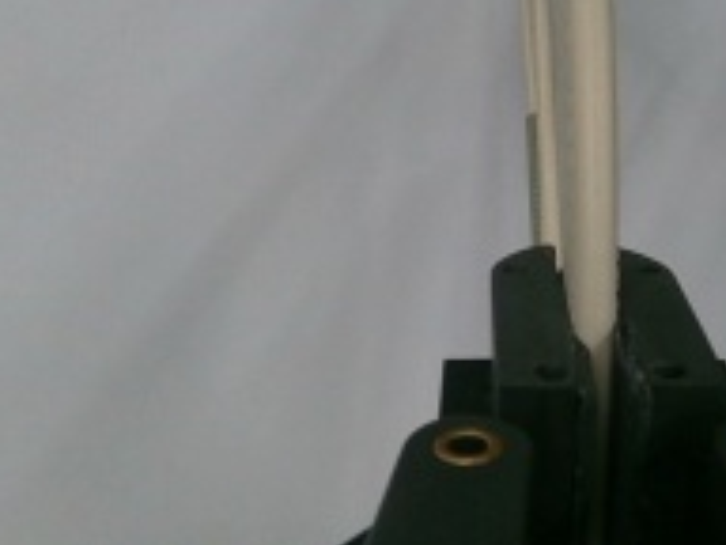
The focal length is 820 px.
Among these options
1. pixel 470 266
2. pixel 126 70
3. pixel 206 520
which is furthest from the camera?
pixel 126 70

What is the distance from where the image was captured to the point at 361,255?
24.4cm

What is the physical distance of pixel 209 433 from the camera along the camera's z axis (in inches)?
8.62

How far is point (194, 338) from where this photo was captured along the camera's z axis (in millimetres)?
236

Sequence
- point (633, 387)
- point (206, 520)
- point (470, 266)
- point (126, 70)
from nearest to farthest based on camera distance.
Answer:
point (633, 387) → point (206, 520) → point (470, 266) → point (126, 70)

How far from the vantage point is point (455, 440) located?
0.241 ft

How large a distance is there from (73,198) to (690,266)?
189 millimetres

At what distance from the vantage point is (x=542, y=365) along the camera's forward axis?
0.080 meters

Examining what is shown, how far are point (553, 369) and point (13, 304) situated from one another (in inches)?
8.14

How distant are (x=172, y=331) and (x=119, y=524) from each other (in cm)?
5.4

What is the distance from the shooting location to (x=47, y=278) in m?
0.254

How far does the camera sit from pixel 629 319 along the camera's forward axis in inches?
3.43

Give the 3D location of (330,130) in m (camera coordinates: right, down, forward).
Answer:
(-0.009, -0.047, 0.275)

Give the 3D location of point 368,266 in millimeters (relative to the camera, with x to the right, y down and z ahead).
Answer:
(3, -2, 242)

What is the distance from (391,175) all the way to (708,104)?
10.9 cm

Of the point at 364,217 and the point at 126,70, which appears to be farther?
the point at 126,70

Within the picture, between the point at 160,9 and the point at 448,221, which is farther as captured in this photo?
the point at 160,9

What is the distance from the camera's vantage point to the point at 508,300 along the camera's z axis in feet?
0.307

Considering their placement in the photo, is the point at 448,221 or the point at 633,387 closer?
the point at 633,387

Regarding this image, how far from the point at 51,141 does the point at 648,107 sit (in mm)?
198

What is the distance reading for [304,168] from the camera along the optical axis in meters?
0.267

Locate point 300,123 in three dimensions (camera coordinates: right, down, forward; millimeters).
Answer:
(-19, -49, 278)

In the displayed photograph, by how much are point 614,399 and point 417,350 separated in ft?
0.459
